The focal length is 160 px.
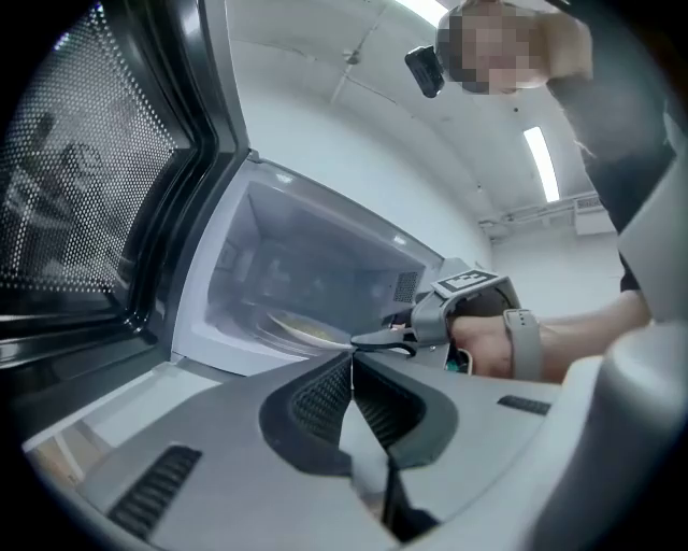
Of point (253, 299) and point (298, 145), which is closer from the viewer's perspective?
point (253, 299)

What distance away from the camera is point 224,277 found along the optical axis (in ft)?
0.869

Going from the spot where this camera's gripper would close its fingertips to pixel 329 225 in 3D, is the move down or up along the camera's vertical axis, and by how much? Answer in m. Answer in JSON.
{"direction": "up", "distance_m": 0.123}

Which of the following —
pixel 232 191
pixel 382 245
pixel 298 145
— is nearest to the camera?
pixel 232 191

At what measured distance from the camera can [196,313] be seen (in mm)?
135

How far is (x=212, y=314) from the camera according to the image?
17.1 cm

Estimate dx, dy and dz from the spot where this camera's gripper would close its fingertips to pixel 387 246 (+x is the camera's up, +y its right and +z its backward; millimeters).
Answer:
(94, 54, -118)

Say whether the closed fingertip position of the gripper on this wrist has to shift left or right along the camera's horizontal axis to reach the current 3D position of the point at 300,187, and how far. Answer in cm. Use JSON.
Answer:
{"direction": "left", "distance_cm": 5.9}

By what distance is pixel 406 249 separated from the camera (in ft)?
0.762

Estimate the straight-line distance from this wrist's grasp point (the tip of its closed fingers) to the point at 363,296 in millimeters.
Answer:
293

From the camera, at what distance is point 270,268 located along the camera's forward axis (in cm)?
39.7

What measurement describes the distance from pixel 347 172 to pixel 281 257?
1448 mm

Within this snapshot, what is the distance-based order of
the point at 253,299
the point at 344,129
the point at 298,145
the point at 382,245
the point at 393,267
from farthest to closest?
the point at 344,129, the point at 298,145, the point at 253,299, the point at 393,267, the point at 382,245

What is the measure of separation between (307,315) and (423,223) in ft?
6.427

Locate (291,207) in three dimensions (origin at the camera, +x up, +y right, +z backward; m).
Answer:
(0.086, -0.066, -0.190)

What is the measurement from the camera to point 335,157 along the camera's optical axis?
55.61 inches

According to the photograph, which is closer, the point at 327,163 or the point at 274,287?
the point at 274,287

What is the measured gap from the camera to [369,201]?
154.8 cm

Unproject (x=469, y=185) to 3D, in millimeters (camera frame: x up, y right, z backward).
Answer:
(1455, 2016, -2051)

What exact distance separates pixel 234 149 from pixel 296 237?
25.8cm

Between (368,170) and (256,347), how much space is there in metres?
1.884

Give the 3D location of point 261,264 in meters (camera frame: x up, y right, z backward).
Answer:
(0.029, -0.212, -0.388)

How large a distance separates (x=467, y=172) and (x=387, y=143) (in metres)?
1.320

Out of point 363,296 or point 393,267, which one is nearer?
point 393,267

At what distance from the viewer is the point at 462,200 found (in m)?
2.367

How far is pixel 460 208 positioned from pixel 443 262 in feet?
9.789

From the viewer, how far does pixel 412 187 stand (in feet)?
6.017
